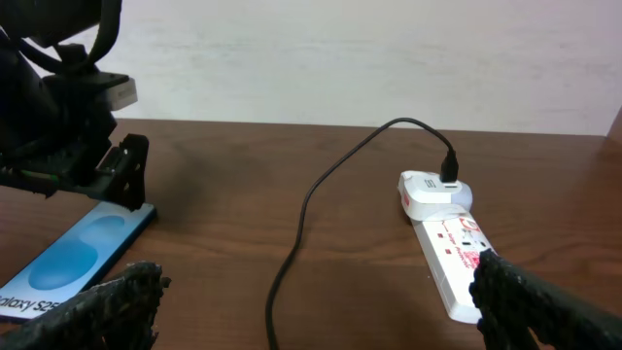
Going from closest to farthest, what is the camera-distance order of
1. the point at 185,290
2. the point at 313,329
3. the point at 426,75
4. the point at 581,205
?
1. the point at 313,329
2. the point at 185,290
3. the point at 581,205
4. the point at 426,75

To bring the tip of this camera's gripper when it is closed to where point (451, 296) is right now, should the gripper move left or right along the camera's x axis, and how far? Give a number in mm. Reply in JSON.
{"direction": "right", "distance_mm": 121}

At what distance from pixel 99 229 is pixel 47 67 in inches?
6.97

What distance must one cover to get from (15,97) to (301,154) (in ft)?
1.19

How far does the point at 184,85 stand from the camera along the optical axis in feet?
1.93

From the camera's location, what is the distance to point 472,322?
0.26 meters

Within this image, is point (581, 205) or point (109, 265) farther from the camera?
point (581, 205)

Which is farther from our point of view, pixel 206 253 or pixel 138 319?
pixel 206 253

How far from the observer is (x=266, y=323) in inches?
10.18

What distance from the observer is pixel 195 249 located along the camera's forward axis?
0.33m

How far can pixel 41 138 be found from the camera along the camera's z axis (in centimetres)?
22.0

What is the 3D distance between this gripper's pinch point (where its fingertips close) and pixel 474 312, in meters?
0.23

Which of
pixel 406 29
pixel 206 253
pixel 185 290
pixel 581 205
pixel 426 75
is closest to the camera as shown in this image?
pixel 185 290

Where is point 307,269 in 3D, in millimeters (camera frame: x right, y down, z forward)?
(-1, 94, 310)

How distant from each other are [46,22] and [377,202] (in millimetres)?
355

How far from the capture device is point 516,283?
2.99 inches

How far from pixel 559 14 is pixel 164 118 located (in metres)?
0.72

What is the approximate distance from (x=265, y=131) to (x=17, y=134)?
1.300ft

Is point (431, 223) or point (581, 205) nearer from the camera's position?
point (431, 223)

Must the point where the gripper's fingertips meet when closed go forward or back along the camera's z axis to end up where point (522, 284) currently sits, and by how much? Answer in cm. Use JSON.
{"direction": "back", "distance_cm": 2.0}

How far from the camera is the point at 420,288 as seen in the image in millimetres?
293

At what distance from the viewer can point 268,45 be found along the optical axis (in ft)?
1.79

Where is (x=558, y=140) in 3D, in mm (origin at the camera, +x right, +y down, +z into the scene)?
(470, -62, 587)

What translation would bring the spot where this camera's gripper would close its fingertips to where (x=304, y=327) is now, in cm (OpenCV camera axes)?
(-0.3, 9.1, 16.3)

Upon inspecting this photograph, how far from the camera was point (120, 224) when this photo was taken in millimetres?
344

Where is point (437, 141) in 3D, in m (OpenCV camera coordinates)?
(0.234, -0.058, 0.569)

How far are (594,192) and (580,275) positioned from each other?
7.97 inches
